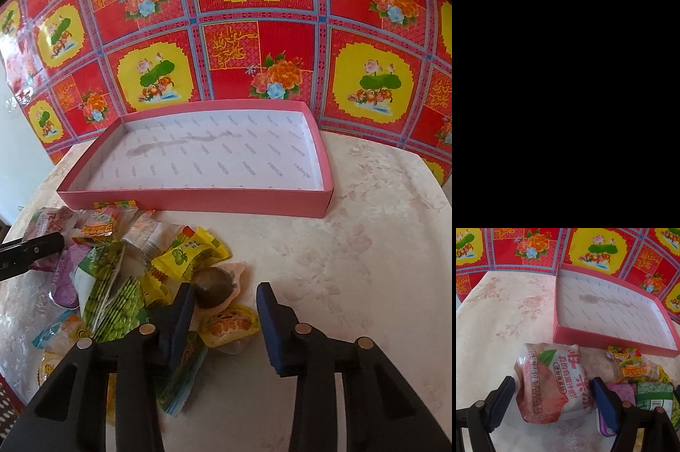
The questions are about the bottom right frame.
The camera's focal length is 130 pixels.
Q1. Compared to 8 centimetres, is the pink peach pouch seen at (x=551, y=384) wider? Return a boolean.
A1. false

